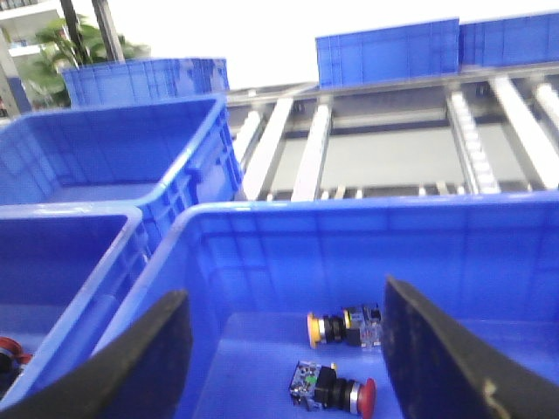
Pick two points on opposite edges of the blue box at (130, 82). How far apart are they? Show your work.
Physical span ≈ 70.8 cm
Opposite edges: (67, 88), (226, 73)
Apparent span = √((226 - 67)² + (88 - 73)²) = 160 px
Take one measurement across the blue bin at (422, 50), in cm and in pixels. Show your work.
Physical span ≈ 42.0 cm
Opposite edges: (318, 64), (457, 45)
Apparent span = √((457 - 318)² + (64 - 45)²) = 140 px
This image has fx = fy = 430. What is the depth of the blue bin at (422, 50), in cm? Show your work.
Distance = focal length · physical span / apparent span = 430 · 42.0 / 140 = 129.0 cm
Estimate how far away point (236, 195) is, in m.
0.73
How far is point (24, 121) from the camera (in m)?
0.82
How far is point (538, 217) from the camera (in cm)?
38.5
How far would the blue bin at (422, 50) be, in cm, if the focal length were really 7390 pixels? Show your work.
Distance = focal length · physical span / apparent span = 7390 · 42.0 / 140 = 2217.0 cm
